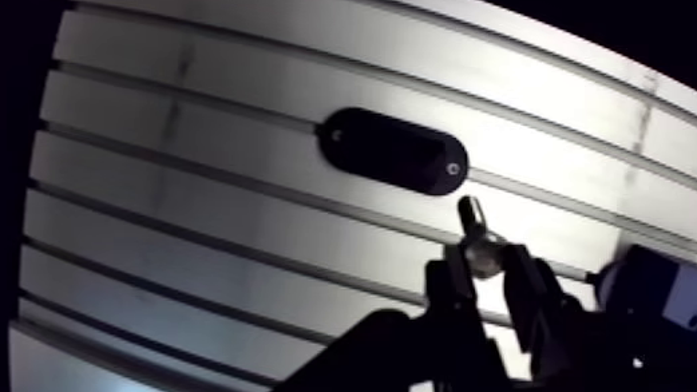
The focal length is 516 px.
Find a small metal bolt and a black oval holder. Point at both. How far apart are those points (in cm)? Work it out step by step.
Small metal bolt: at (475, 230), depth ≈ 18.6 cm
Black oval holder: at (392, 150), depth ≈ 34.6 cm
Difference across the image ≈ 5.8 cm
Depth difference = 34.6 − 18.6 = 16.0 cm
Straight-line distance = √(difference across the image² + depth difference²) = √(5.8² + 16.0²) = 17.0 cm
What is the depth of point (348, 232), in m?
0.365
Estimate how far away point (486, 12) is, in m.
0.344
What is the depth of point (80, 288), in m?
0.361
